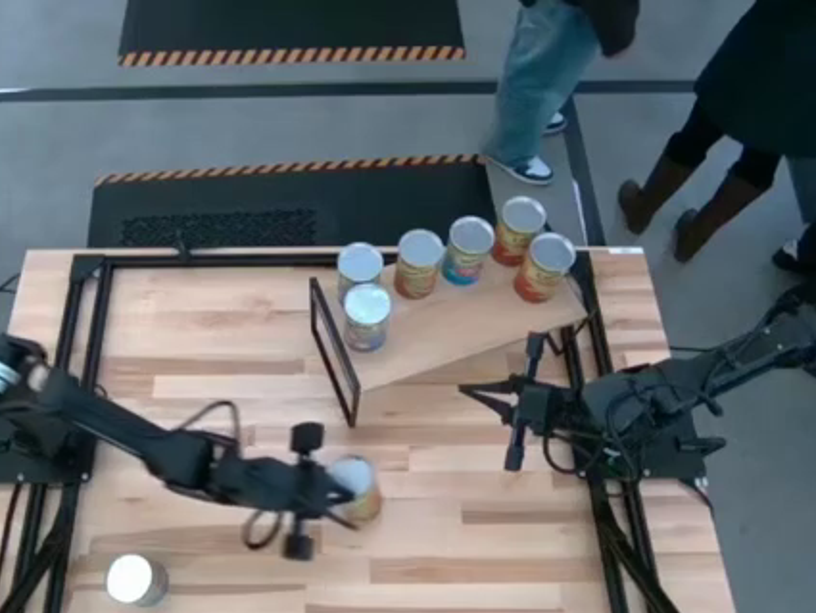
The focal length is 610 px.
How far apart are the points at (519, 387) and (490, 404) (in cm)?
4.4
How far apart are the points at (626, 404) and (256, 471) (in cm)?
42.5
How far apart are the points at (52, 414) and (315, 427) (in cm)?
33.8
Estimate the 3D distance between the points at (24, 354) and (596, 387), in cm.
65.9
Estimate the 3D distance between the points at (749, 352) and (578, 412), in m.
0.220
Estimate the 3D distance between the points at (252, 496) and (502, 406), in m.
0.340
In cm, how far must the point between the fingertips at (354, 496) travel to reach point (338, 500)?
3.3
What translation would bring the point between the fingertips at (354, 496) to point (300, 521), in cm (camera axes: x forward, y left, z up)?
-5.4, 7.6, -2.1
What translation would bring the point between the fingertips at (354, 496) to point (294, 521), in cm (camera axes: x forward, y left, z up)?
-5.8, 8.3, -1.9
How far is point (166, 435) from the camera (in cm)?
74.0
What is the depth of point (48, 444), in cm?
88.2
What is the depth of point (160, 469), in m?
0.728
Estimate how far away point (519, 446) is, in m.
0.777
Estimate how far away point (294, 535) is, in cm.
80.6
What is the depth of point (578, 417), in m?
0.762
